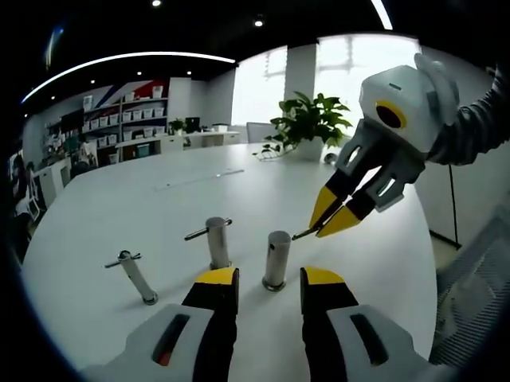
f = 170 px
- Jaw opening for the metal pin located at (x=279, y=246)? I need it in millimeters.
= 18
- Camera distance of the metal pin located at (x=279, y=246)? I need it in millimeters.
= 131
